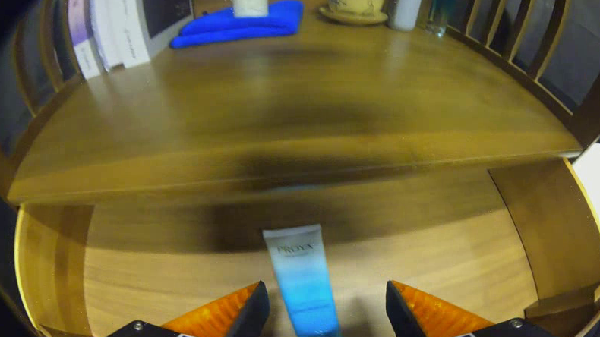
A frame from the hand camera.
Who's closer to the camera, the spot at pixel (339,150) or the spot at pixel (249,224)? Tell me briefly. The spot at pixel (339,150) sits closer.
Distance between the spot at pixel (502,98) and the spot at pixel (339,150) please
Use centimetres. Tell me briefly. Around 18 cm, point to point.
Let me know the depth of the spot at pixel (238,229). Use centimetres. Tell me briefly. I'd say 21 cm.
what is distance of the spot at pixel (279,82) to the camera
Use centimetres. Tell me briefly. Around 15 cm.
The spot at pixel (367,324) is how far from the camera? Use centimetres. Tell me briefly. 15 cm or so.
